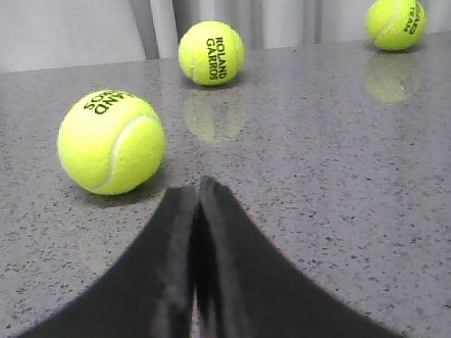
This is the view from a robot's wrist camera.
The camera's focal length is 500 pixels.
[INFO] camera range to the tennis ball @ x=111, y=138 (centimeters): 30.1
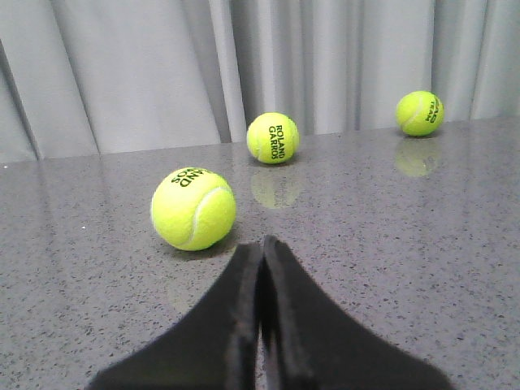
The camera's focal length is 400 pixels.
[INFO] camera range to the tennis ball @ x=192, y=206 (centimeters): 30.2
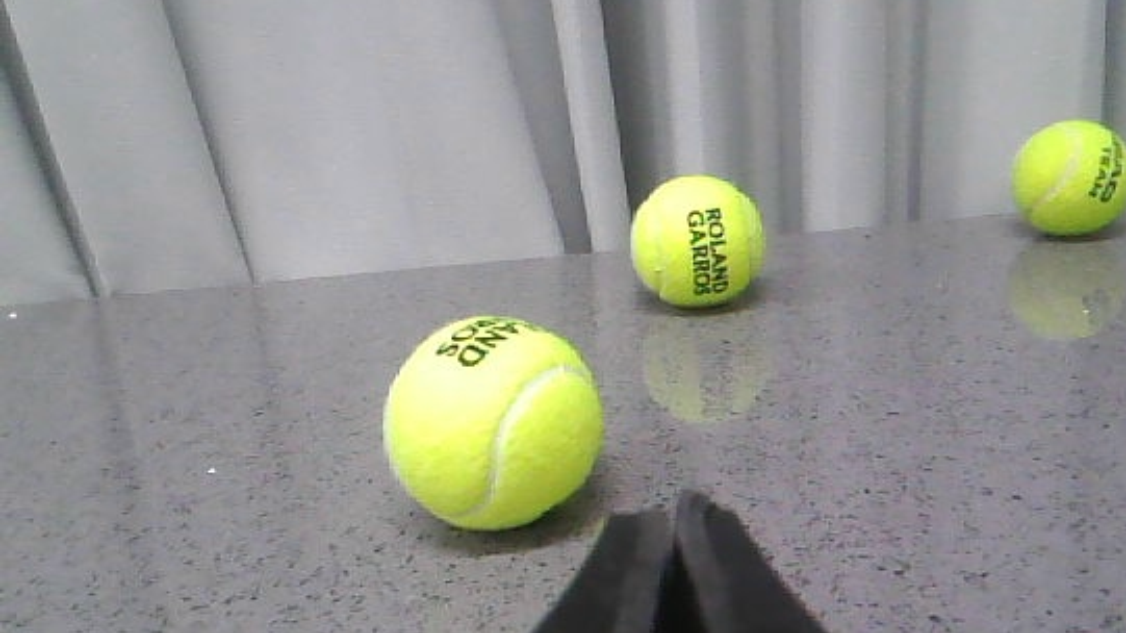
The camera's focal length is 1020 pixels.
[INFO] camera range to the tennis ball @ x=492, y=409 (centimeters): 30.2
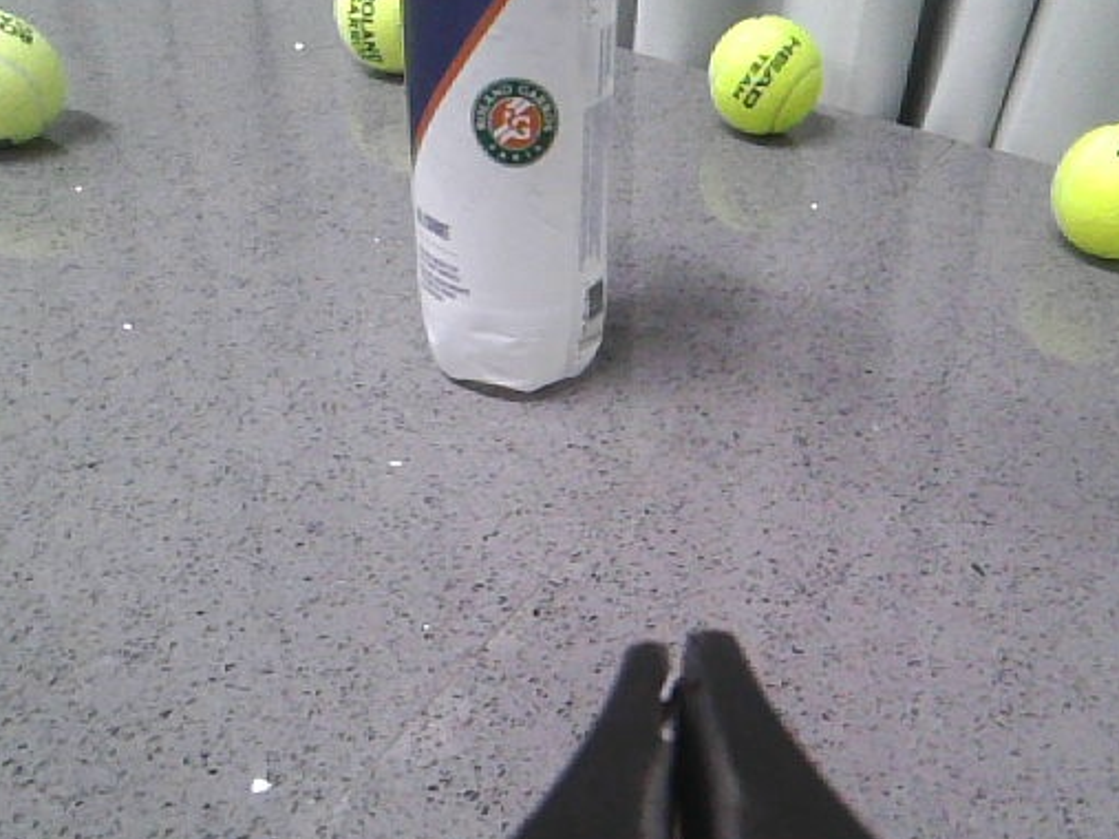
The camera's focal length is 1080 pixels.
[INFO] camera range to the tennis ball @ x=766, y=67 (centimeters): 60.8
